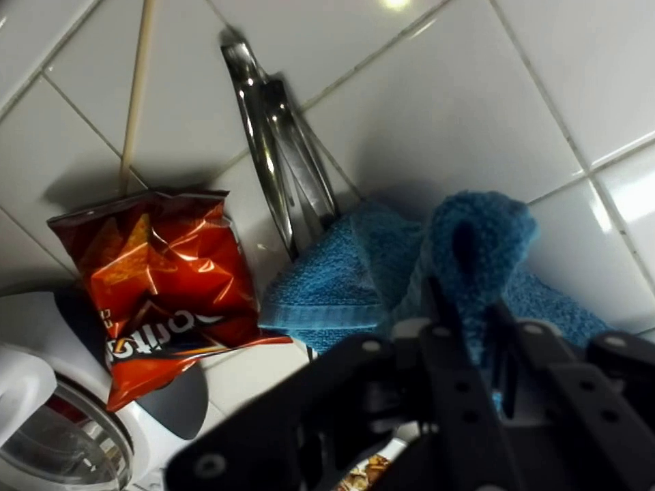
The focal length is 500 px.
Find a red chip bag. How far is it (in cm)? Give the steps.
Pixel: (152, 247)
Edges: (129, 197), (194, 362)
Size in the image = sqrt((194 - 129)**2 + (362 - 197)**2) = 177 px
Actual size ~ 10.7 cm
Depth = focal length * actual size / size in the image = 500 * 10.7 / 177 = 30.2 cm
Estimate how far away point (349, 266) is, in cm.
27.5
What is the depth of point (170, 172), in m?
0.306
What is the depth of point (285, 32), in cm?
25.1
